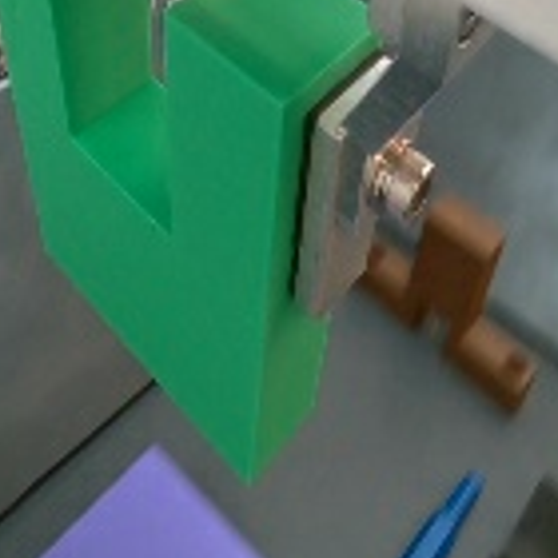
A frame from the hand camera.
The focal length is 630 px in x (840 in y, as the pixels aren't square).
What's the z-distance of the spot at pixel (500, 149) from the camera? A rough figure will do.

About 66 centimeters from the camera.

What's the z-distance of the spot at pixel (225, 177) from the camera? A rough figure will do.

About 13 centimeters from the camera.

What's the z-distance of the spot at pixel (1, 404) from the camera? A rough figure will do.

About 43 centimeters from the camera.

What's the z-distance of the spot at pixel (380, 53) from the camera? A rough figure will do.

About 13 centimeters from the camera.

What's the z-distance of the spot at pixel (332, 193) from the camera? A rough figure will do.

About 12 centimeters from the camera.

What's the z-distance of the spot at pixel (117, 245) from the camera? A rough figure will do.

About 17 centimeters from the camera.

